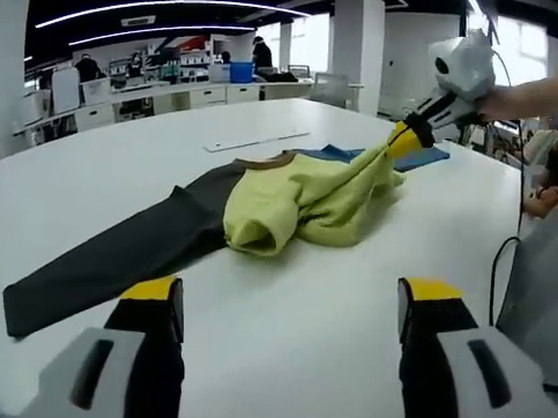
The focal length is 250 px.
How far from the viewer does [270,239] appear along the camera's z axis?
9.80 inches

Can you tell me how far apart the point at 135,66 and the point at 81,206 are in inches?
242.37

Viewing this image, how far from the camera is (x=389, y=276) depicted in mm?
226

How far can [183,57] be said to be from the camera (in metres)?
4.76

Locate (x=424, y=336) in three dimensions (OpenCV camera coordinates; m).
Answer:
(0.049, 0.046, 0.065)

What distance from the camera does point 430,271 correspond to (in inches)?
8.81

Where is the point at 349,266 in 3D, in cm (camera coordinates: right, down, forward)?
(7.2, 6.1, 24.2)

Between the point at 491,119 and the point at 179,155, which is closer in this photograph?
the point at 491,119

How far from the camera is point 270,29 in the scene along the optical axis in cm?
547.6

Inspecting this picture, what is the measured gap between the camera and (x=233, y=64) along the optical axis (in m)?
2.35

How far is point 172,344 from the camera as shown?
3.03 inches

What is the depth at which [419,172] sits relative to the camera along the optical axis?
445 millimetres

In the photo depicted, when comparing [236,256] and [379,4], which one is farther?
[379,4]

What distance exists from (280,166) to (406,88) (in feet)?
16.68

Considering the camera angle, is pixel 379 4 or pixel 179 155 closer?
pixel 179 155

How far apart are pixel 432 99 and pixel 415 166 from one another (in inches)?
9.48

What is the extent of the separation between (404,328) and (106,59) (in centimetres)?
725.7
